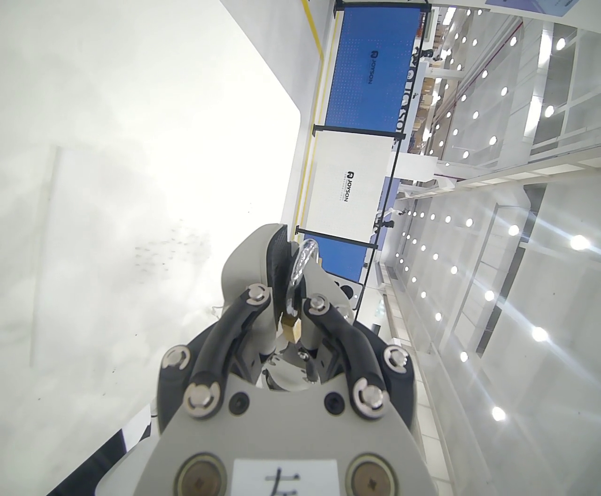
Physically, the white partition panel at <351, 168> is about 135.0 cm in length.
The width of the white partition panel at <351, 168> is 90.1 cm.
